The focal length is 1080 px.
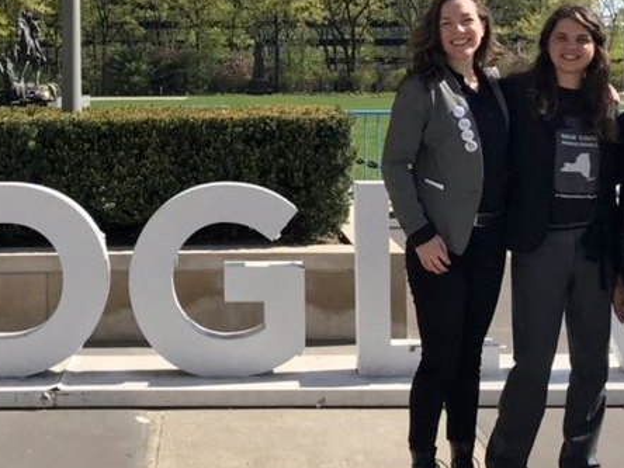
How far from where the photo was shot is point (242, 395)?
533 centimetres

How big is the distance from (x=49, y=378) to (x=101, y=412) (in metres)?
0.45

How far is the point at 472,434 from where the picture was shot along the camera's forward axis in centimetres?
402

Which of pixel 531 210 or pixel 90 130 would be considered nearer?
pixel 531 210

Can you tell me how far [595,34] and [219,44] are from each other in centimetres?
6818

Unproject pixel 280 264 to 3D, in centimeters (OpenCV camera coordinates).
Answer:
(-16, 16, 542)

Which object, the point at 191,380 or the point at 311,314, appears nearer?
the point at 191,380

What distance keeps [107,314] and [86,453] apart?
2.29m

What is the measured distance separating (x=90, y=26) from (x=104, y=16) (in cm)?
113

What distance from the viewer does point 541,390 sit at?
13.1 ft

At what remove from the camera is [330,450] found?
4709 mm

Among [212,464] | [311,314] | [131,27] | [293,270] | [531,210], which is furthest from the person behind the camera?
[131,27]

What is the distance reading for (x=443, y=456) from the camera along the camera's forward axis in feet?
15.5

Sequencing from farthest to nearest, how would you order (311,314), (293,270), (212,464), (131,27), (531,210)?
(131,27)
(311,314)
(293,270)
(212,464)
(531,210)

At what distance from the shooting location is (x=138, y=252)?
5353mm

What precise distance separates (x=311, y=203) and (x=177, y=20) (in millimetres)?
65629

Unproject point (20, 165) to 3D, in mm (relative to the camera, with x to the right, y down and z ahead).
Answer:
(-1932, -458, 6989)

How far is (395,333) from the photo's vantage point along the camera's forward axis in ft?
22.7

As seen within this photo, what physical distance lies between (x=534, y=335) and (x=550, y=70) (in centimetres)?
93

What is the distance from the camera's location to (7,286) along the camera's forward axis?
260 inches

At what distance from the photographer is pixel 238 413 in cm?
521

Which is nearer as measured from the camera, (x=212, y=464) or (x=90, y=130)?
(x=212, y=464)

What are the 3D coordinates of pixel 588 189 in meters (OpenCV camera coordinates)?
(0.95, -0.15, 3.82)
